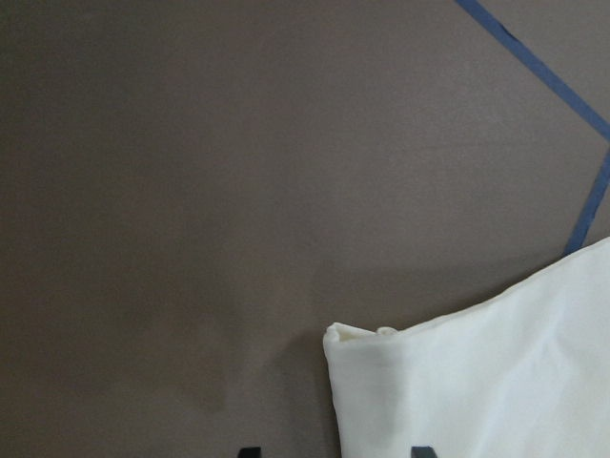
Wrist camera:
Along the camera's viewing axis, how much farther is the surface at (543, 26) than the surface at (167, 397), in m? Roughly 0.079 meters farther from the camera.
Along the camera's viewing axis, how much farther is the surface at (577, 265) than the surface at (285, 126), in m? Roughly 0.043 meters farther from the camera.
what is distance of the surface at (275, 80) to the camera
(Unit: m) Maybe 0.203 meters.
